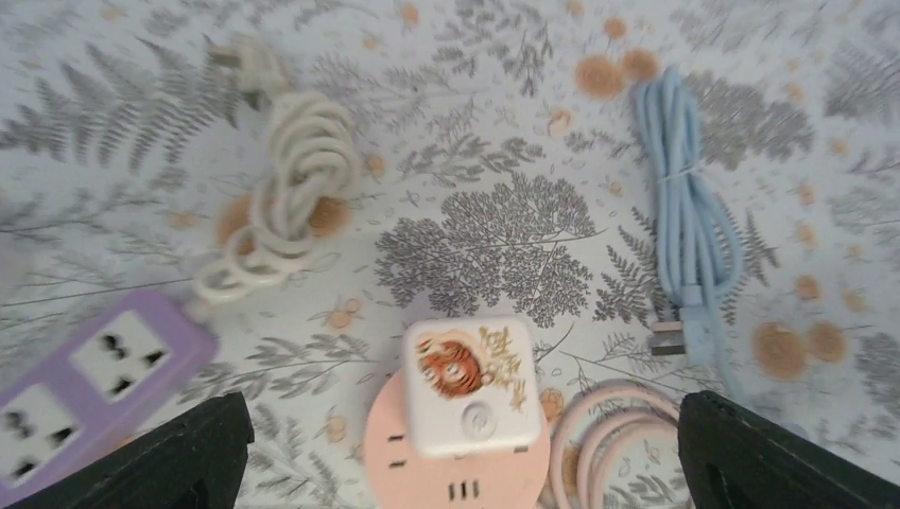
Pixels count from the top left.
Operator: In the image, should the cartoon tiger move up or down to reach the pink round socket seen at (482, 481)?
A. down B. up
Robot: A
Operator: Which direction should the gripper move sideways to give the pink round socket a wide berth?
A. left B. right
Robot: A
Operator: Is the tiger-printed plug block seen at (473, 405) situated within 200 mm of the tips of the gripper's fingers, straight-line?
A. No B. Yes
Robot: B
